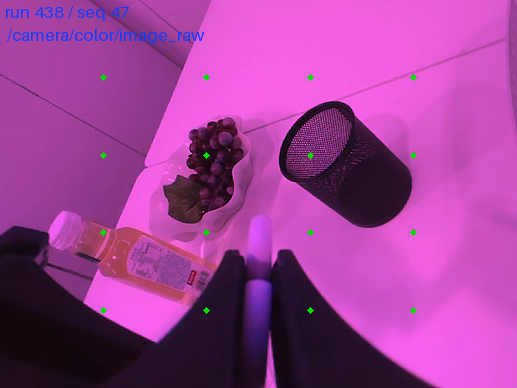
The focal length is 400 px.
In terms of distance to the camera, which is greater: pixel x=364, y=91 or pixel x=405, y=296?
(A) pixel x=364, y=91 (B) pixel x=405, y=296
(A)

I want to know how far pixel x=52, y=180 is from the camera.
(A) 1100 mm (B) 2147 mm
(A)

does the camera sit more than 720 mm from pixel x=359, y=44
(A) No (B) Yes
(A)

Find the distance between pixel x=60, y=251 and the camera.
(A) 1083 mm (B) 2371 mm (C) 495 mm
(A)

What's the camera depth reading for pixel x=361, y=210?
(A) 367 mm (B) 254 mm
(A)

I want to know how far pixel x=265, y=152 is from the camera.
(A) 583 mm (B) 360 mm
(A)

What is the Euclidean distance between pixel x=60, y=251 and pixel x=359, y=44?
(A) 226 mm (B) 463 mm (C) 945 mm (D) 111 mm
(C)

